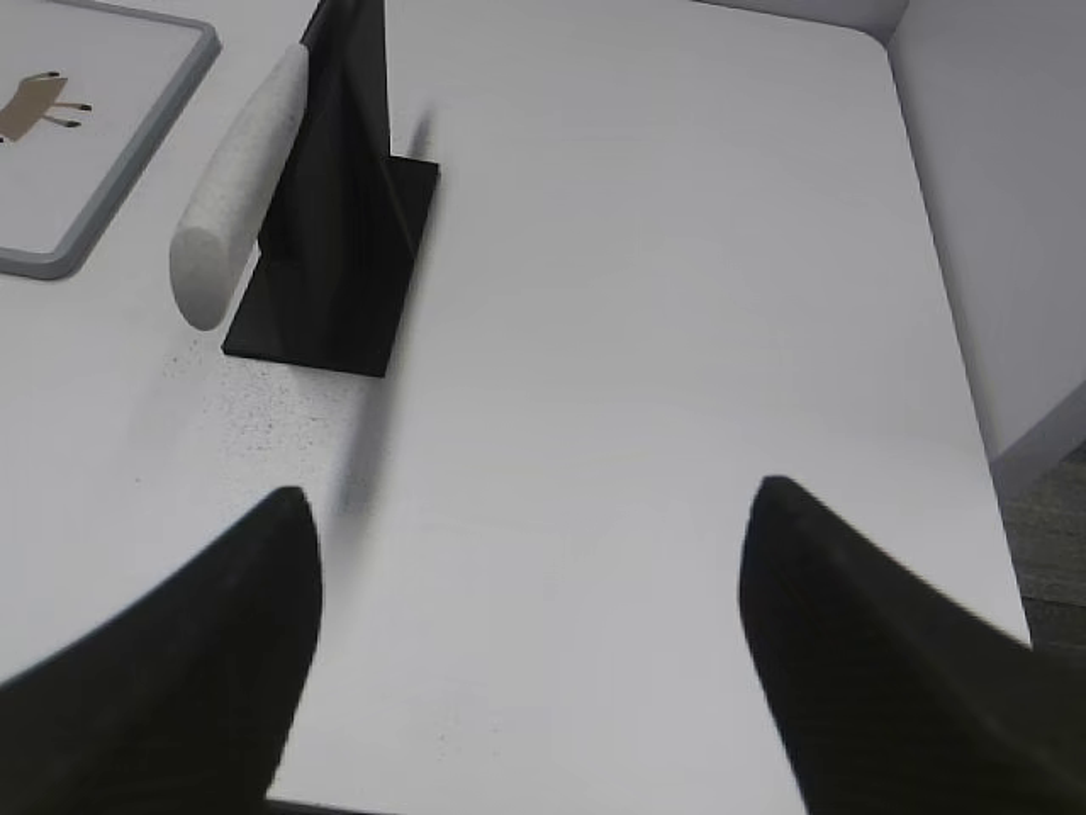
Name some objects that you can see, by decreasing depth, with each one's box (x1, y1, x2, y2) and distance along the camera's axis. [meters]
1. gray tray: [0, 0, 221, 280], 0.491 m
2. black metal bookend: [222, 0, 439, 377], 0.390 m

